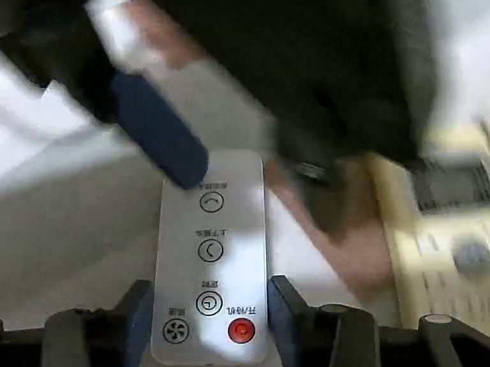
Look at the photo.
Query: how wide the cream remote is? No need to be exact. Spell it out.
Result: Four centimetres
